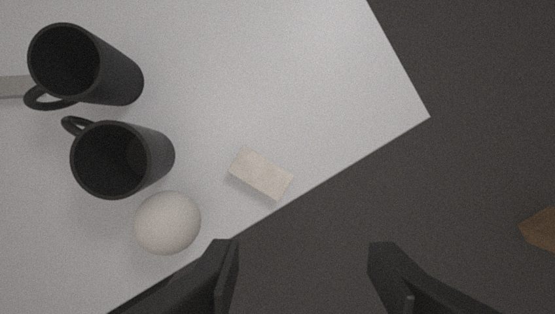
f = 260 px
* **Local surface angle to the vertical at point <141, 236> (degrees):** 64
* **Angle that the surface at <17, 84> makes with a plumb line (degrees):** 90
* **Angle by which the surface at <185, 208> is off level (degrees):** 64
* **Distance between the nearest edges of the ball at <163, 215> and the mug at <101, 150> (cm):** 1.0
